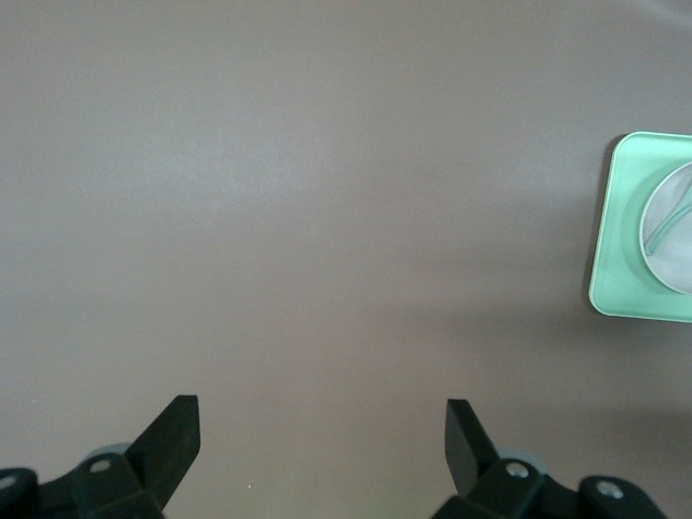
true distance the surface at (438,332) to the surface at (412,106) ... 33 cm.
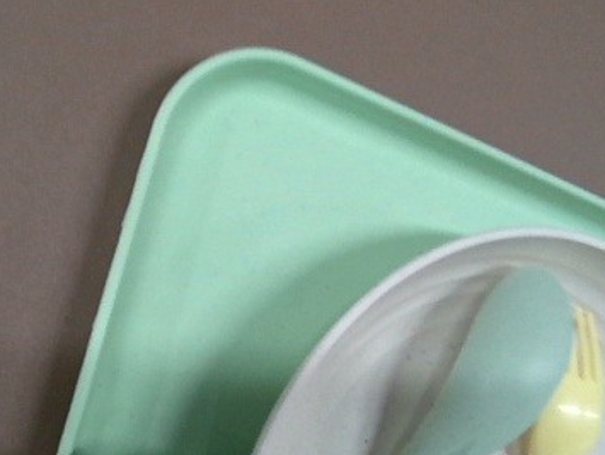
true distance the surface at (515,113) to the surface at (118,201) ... 14 cm.
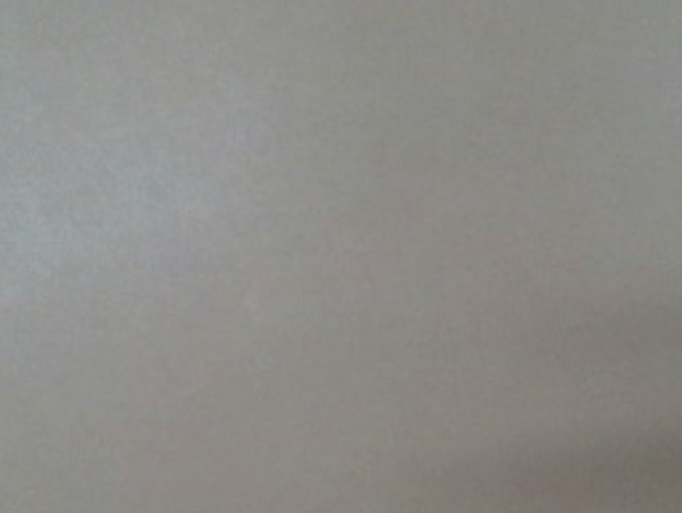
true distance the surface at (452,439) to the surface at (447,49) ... 23 cm.
